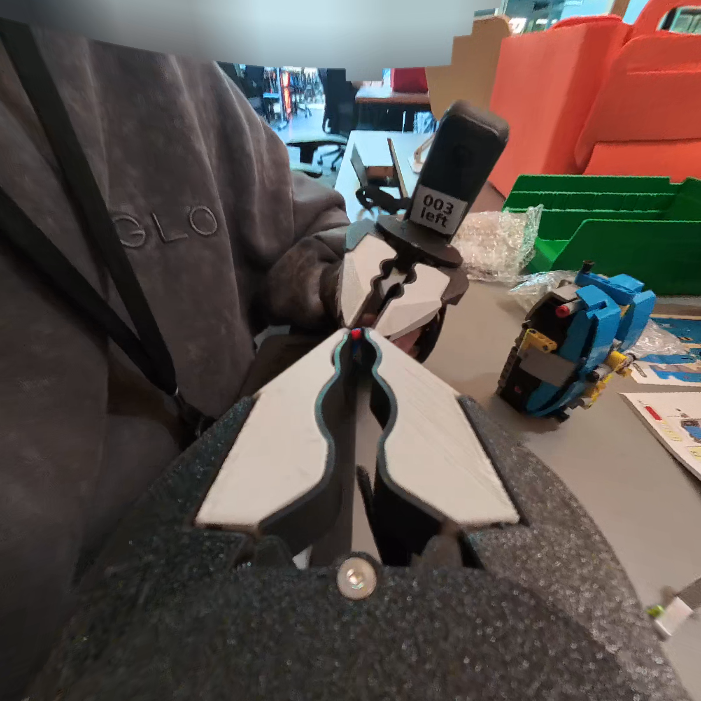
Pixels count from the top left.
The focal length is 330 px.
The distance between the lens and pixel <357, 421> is 28.3 centimeters.
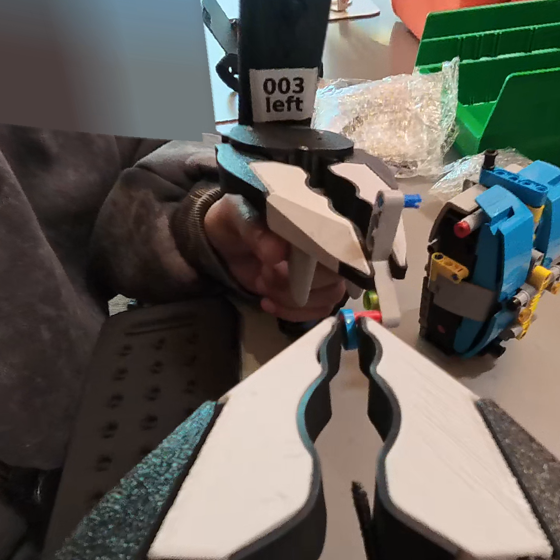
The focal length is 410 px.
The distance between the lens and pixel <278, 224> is 19.1 centimeters.
